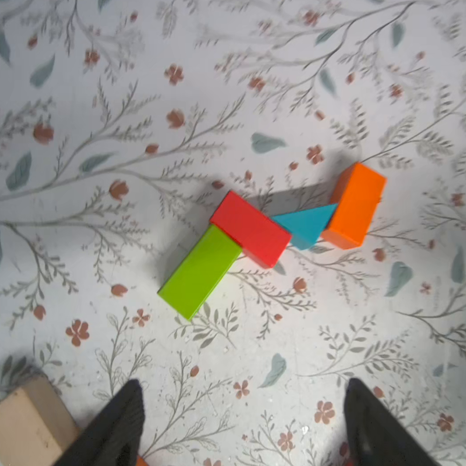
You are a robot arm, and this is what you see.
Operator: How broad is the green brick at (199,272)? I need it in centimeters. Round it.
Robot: Close to 3 centimeters.
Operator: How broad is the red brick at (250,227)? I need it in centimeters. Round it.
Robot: Close to 3 centimeters.
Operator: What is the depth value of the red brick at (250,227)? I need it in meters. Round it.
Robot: Somewhere near 0.22 meters.
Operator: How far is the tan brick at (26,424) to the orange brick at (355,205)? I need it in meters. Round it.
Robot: That's roughly 0.26 meters.
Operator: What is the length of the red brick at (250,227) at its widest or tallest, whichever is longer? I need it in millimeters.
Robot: It comes to about 58 millimeters.
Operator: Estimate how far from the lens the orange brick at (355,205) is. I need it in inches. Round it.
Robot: 9 inches, roughly.
